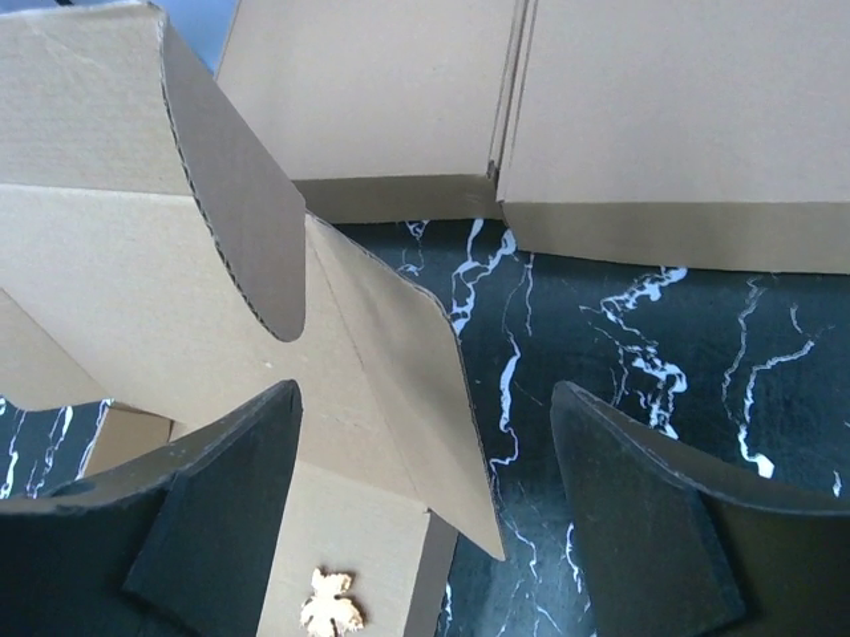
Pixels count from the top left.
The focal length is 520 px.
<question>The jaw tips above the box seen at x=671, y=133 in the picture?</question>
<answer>No.</answer>
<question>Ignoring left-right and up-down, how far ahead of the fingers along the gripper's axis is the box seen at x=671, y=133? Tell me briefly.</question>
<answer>17.4 cm or so.</answer>
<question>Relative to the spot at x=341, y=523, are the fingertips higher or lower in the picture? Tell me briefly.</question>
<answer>The fingertips are higher in the picture.</answer>
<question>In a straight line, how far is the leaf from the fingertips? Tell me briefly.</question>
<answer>Estimated at 25.5 cm.</answer>
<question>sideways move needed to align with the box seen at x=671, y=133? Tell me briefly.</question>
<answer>About 13.1 cm to the right.</answer>
